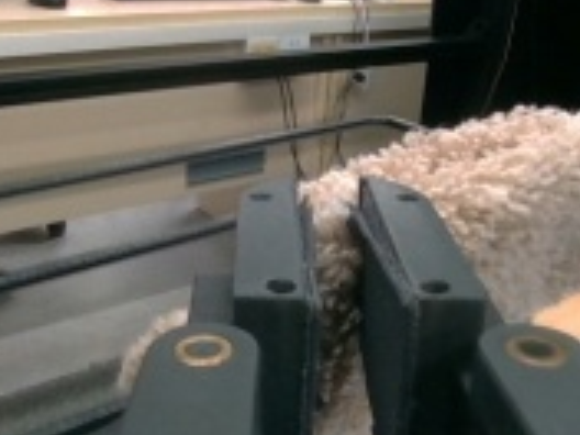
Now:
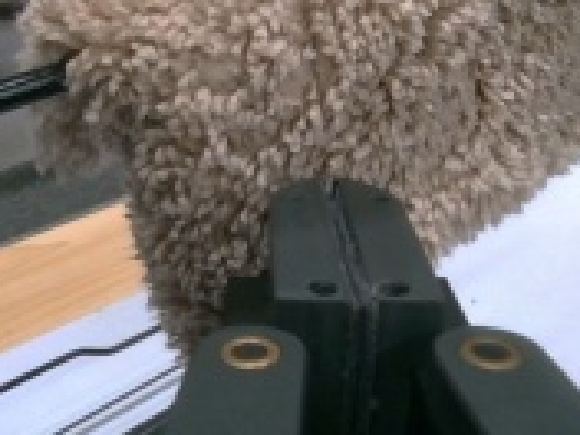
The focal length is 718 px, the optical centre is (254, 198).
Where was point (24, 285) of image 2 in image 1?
out of view
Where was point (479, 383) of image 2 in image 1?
on the gripper
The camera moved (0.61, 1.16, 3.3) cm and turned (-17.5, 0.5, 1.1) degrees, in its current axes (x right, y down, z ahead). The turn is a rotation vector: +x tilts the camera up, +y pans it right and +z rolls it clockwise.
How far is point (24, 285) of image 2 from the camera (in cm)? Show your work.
Match in image 1: out of view, so can't triangulate
Depth ≈ 44.0 cm
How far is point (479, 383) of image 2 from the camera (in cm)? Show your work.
Match in image 1: it moves with the camera, so can't triangulate
Depth ≈ 6.4 cm
